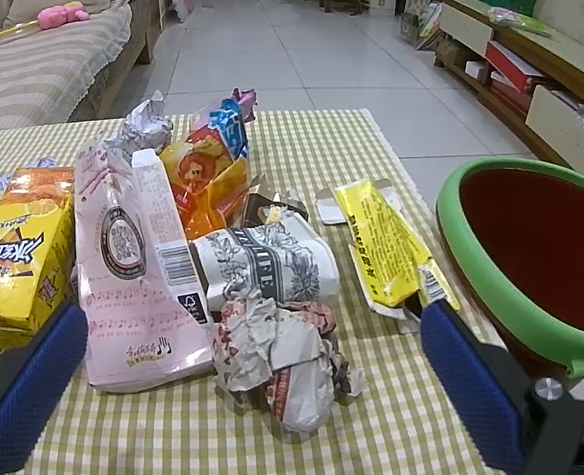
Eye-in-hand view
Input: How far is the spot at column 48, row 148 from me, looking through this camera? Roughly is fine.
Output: 16 inches.
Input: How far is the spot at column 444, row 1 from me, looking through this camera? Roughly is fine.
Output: 68 inches.
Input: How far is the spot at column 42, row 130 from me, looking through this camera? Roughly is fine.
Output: 18 inches.
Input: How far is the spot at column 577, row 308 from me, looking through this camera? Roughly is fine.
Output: 15 inches.
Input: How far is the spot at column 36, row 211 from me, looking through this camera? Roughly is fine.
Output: 9 inches.
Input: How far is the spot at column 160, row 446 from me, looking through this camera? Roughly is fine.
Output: 8 inches.
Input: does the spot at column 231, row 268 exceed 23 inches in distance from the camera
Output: No.
